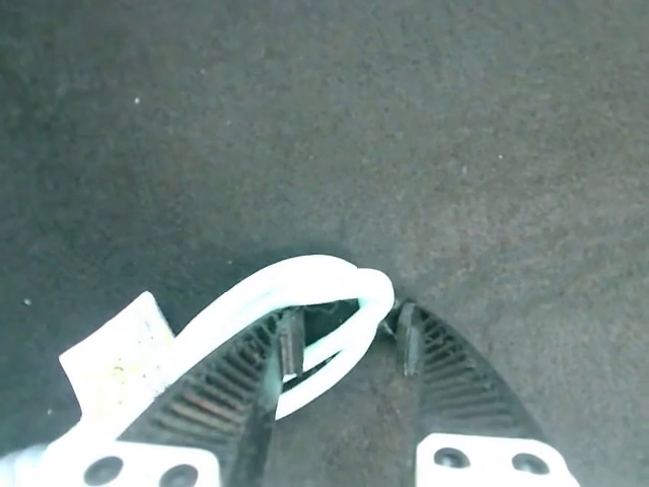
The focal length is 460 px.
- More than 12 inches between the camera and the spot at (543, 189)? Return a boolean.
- false
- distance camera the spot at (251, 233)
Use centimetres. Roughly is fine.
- 13 centimetres
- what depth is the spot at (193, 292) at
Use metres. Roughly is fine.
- 0.14 metres
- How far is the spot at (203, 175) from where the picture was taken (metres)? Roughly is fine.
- 0.13 metres
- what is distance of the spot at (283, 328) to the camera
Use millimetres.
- 115 millimetres
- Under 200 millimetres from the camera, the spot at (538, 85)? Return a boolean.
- true
